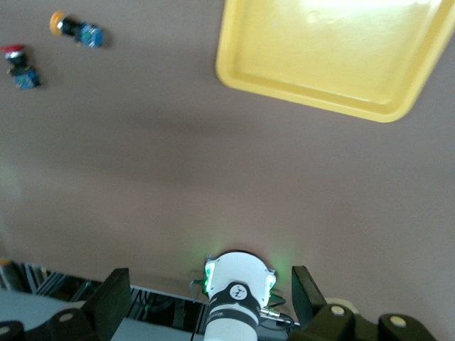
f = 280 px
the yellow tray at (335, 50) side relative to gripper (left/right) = right
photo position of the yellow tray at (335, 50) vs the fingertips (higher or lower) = higher
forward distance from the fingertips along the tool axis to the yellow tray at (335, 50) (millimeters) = 315
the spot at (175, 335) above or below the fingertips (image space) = below
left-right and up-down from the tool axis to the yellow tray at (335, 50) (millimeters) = 189 to the right; 226 up
